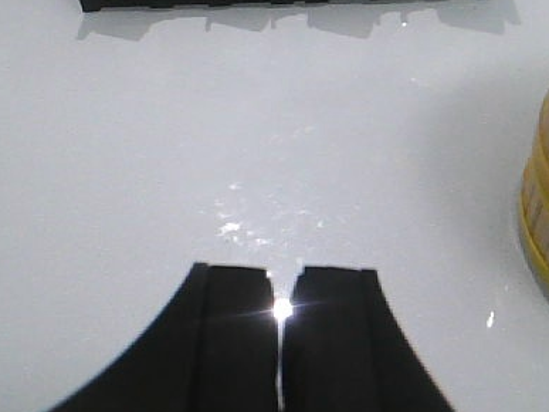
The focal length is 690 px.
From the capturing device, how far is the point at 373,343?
9.7 cm

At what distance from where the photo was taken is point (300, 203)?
507 millimetres

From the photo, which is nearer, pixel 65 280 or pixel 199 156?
pixel 65 280

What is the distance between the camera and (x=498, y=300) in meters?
0.448

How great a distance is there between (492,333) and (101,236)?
0.274 meters

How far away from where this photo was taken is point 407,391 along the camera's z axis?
88mm

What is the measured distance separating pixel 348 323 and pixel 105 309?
0.388 metres

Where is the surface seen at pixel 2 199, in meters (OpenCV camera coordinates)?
(-0.206, -0.005, 0.533)

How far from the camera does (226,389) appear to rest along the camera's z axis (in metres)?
0.087

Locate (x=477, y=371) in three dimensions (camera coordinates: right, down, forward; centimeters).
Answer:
(12.0, 9.7, 42.0)

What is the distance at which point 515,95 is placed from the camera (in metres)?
0.561

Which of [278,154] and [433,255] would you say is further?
[278,154]

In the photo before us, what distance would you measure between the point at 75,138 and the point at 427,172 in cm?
28.3

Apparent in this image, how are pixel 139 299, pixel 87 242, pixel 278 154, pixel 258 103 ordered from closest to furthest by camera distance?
1. pixel 139 299
2. pixel 87 242
3. pixel 278 154
4. pixel 258 103

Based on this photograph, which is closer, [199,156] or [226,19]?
[199,156]

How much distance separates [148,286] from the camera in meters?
0.474

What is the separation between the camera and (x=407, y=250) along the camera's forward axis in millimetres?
475

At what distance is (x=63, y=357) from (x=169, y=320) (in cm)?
37.8

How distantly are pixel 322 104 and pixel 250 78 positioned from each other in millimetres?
72

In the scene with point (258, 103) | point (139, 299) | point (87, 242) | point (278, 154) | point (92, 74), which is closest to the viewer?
point (139, 299)

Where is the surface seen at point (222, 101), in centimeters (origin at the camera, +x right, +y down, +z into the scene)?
(-4.4, -8.8, 58.4)

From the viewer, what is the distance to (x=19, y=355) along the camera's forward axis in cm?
45.1

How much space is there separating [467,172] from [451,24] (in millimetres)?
178
